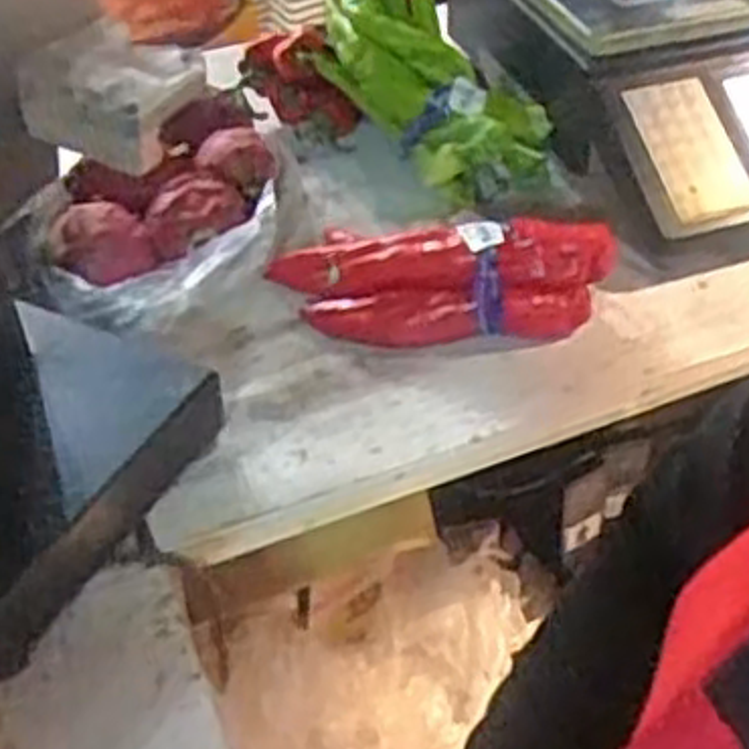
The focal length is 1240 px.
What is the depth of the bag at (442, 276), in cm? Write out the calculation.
Opposite edges: (266, 276), (615, 260)
Physical size ≈ 25.3 cm
Size in the image = sqrt((615 - 266)^2 + (276 - 260)^2) = 349 px
Depth = focal length * physical size / size in the image = 1240 * 25.3 / 349 = 89.9 cm
